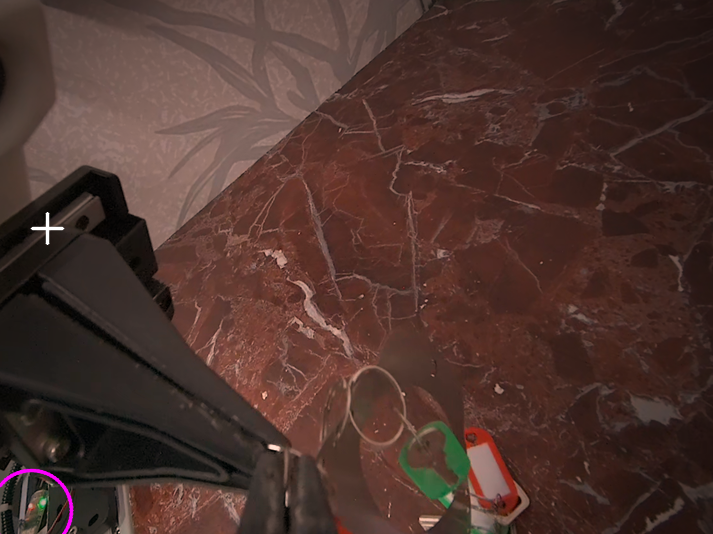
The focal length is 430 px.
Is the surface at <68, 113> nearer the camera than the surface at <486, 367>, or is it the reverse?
the surface at <486, 367>

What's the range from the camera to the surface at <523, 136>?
approx. 451 millimeters

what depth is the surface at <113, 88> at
approx. 567 millimeters

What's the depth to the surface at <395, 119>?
approx. 564 millimeters

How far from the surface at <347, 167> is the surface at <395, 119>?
approx. 88 millimeters

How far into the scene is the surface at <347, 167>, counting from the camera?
approx. 546 millimeters

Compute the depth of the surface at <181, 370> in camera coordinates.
approx. 108 millimeters

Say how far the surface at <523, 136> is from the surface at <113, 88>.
approx. 541 millimeters

